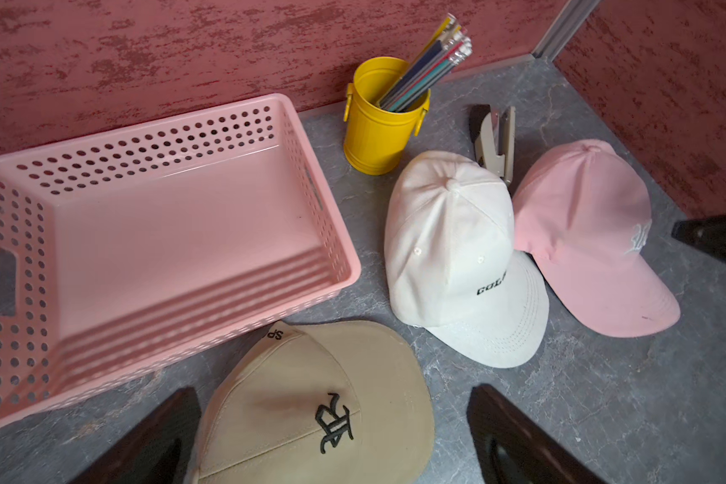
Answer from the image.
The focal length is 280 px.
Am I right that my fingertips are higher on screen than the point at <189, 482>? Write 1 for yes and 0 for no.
1
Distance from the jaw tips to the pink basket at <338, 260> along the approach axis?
0.222 m
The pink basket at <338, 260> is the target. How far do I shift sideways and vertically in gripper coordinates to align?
right 0.006 m and down 0.082 m
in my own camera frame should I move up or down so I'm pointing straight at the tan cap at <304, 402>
down
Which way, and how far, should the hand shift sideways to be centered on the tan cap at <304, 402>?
left 0.026 m
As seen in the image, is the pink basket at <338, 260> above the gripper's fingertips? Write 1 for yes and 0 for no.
1
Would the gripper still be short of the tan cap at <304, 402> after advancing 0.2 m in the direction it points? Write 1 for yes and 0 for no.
0
